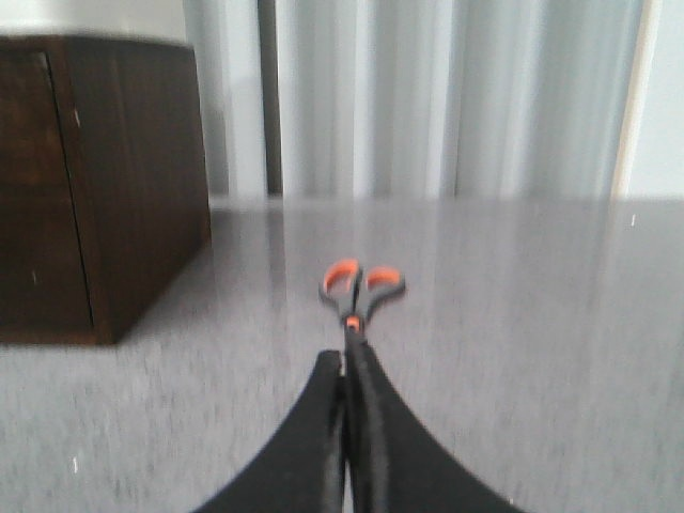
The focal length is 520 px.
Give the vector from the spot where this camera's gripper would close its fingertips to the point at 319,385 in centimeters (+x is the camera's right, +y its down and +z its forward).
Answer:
(-0.7, -0.7, -2.3)

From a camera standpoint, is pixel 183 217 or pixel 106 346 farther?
pixel 183 217

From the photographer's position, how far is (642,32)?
715 millimetres

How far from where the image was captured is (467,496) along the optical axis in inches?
2.47

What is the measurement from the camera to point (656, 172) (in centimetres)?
77.0

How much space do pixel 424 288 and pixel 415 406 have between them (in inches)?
7.11

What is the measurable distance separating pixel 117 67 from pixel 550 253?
0.462 m

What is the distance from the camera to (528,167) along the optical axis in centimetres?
79.7

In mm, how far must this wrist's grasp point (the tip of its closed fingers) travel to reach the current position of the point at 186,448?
207

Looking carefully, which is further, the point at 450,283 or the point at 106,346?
the point at 450,283

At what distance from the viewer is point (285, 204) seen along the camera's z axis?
78.1cm

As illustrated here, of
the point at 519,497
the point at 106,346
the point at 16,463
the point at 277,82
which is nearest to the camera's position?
the point at 519,497

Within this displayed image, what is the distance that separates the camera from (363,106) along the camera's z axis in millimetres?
748

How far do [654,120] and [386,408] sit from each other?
812 mm

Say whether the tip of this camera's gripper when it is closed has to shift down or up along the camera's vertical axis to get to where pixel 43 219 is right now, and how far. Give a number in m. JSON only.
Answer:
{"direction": "up", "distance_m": 0.048}

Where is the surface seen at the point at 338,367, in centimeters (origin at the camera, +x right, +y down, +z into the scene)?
(0.0, 2.4, 10.1)

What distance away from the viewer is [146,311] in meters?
0.442

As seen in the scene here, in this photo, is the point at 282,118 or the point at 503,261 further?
the point at 282,118

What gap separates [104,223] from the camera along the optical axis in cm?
36.5

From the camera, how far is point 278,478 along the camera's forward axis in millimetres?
68

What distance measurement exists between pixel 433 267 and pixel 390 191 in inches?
11.58

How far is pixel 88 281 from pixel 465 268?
347 mm

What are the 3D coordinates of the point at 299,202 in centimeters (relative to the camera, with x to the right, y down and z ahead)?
(-5.9, -6.3, 79.4)

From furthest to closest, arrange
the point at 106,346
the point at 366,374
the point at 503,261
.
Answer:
the point at 503,261, the point at 106,346, the point at 366,374

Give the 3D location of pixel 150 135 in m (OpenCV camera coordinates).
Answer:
(-0.156, -0.090, 0.438)

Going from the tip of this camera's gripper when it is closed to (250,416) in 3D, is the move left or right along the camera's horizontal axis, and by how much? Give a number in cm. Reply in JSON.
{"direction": "left", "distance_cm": 5.5}

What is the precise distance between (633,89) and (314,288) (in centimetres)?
56.6
